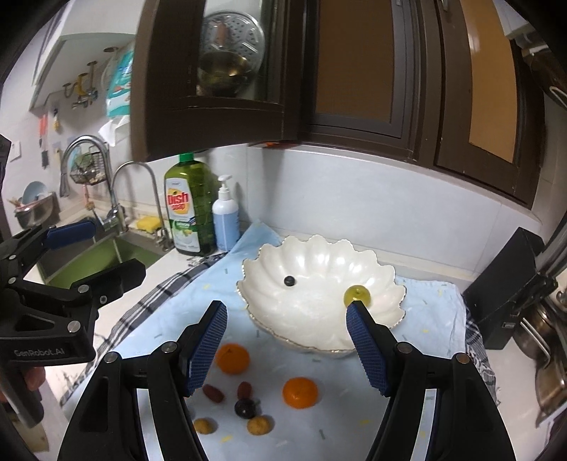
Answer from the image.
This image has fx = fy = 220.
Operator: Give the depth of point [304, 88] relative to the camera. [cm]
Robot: 46.2
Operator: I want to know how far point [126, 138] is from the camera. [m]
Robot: 0.539
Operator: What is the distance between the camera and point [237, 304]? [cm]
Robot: 37.3
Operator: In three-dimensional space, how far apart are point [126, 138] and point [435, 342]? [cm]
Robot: 101.6
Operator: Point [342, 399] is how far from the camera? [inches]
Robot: 9.0
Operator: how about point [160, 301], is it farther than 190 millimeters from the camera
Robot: Yep
